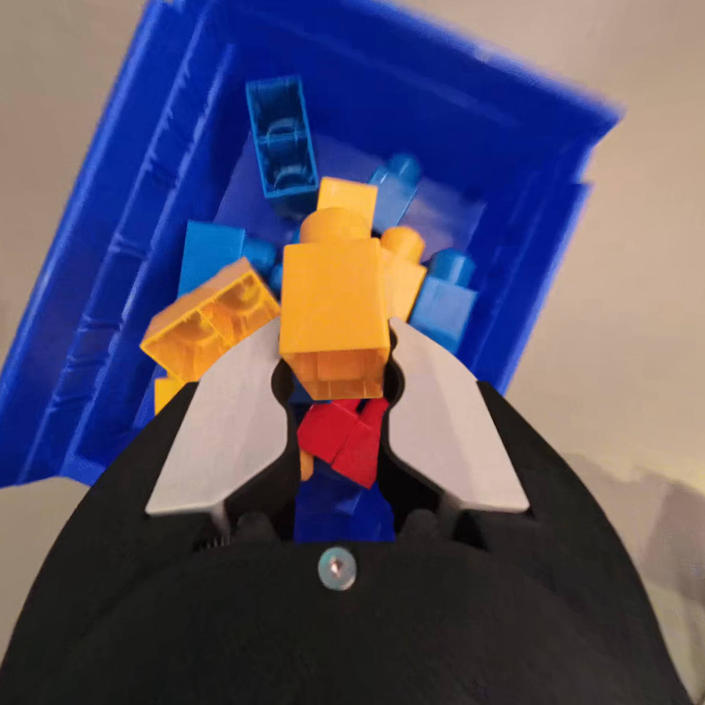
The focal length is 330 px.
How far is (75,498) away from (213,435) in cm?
27.3

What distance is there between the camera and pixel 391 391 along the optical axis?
0.346ft

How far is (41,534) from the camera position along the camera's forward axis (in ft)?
0.841

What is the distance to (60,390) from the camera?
172 millimetres

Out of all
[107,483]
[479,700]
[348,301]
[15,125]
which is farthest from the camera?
[15,125]

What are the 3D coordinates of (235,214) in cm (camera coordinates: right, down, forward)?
(-8.8, -10.4, 23.8)

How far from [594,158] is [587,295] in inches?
4.10

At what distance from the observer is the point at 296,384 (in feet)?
0.641

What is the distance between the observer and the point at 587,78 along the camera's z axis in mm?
244

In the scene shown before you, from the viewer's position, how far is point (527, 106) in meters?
0.158

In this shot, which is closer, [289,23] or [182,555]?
[182,555]

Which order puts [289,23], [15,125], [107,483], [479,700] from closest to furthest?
[479,700]
[107,483]
[289,23]
[15,125]

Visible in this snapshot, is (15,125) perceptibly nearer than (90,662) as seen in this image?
No

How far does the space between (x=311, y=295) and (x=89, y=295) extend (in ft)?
0.462

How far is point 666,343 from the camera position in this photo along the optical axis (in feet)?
0.861

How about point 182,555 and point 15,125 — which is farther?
point 15,125

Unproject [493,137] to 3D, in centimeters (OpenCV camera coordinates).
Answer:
(7.9, -12.2, 18.2)

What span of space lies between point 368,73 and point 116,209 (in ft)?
0.495

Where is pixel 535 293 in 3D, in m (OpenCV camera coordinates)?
(0.084, -0.028, 0.153)

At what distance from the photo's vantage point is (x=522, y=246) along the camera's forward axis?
17.6 cm

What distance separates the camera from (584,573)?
0.184 ft

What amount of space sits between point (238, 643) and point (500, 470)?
5.5 centimetres

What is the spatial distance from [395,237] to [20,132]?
11.46 inches
